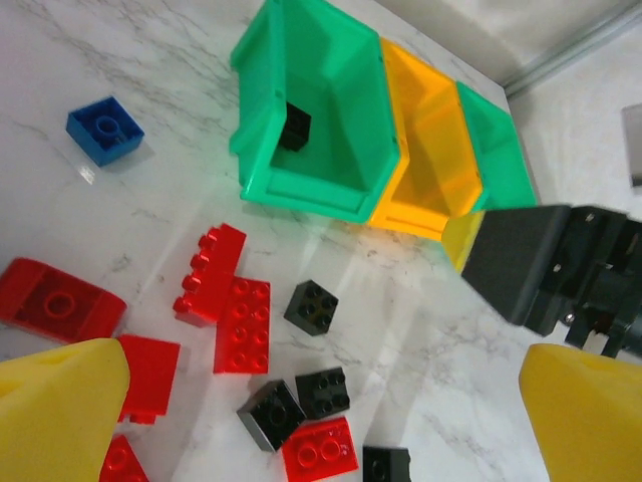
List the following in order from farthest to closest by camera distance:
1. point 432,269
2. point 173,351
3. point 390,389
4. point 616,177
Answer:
point 616,177 → point 432,269 → point 390,389 → point 173,351

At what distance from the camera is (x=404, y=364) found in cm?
36.4

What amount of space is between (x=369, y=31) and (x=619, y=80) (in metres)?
0.53

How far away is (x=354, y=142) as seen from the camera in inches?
14.39

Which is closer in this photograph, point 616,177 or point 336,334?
point 336,334

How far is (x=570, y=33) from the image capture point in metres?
0.69

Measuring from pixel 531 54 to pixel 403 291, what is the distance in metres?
0.60

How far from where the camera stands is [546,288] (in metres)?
0.18

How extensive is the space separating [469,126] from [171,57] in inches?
11.99

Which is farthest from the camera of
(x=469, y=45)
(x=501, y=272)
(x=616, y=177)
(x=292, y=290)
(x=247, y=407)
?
(x=469, y=45)

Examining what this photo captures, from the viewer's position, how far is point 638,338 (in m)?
0.18

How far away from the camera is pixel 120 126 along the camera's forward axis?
0.837 feet

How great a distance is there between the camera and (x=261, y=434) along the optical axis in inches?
9.56

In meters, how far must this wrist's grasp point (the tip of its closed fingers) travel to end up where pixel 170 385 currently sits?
0.15

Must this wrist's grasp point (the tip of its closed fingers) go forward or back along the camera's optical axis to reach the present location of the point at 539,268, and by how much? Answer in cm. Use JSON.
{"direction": "forward", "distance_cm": 8.2}

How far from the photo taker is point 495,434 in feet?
1.34

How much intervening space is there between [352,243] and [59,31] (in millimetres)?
279

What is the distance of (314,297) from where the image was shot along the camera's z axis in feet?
0.99

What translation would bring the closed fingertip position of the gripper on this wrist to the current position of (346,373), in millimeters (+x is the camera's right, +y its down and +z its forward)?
(21, 80, 227)

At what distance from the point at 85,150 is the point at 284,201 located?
13.7 centimetres

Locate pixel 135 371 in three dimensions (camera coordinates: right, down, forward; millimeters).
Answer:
(-96, 69, 204)

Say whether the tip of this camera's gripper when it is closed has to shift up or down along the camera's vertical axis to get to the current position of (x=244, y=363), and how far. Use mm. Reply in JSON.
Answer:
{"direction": "down", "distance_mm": 49}

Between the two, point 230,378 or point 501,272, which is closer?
point 501,272

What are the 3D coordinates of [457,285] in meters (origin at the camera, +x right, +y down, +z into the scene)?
(0.161, 0.054, 0.456)

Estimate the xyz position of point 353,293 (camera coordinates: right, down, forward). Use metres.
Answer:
(0.031, 0.049, 0.355)

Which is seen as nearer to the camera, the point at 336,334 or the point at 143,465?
the point at 143,465

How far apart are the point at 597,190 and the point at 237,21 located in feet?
2.03
